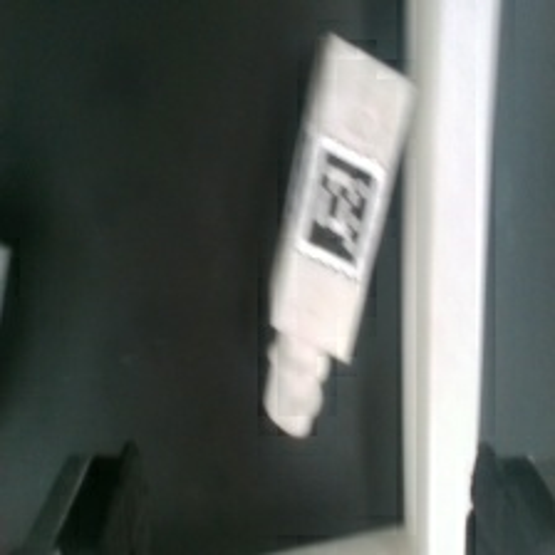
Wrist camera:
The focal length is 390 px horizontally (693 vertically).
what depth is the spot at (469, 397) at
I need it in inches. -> 6.0
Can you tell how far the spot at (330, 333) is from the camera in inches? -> 5.7
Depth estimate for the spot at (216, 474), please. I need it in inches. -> 7.3
